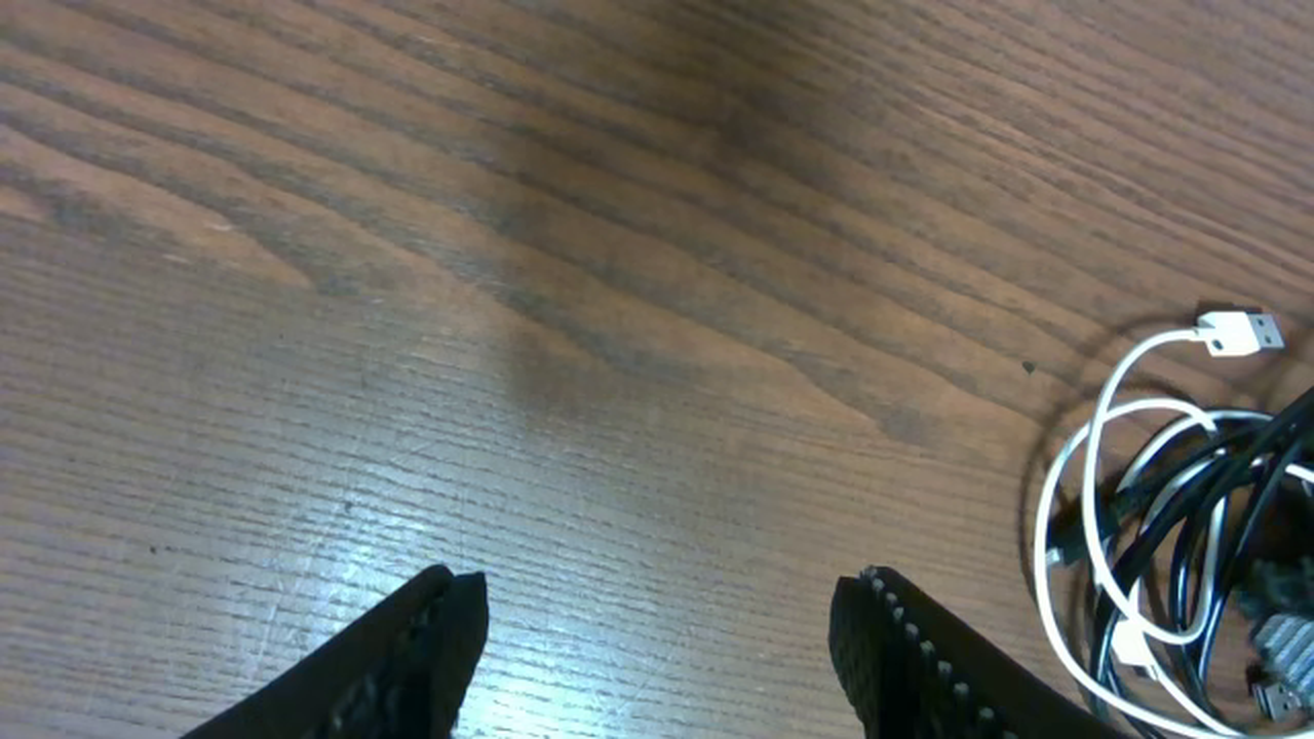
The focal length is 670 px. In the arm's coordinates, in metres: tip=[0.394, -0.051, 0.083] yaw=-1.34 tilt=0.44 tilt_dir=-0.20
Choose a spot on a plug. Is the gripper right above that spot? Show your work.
Plug: pixel (1239, 331)
Going straight down, the gripper lands at: (595, 471)
Gap right in the picture: about 0.207 m
Gap up in the picture: about 0.041 m
Picture right, in the arm's axes = (cos(yaw), sin(yaw)) = (cos(-1.34), sin(-1.34)) = (0.229, -0.973)
Picture up, in the arm's axes = (-sin(yaw), cos(yaw)) = (0.973, 0.229)
Move = gap right * picture right + gap up * picture up = 0.207 * (0.229, -0.973) + 0.041 * (0.973, 0.229) = (0.087, -0.192) m
Goal = tip + move = (0.394, -0.051) + (0.087, -0.192) = (0.481, -0.243) m
Length of the move = sqrt(0.087^2 + (-0.192)^2) = 0.211 m
Lined up (within 0.02 m)? 0.211 >= 0.02, so no
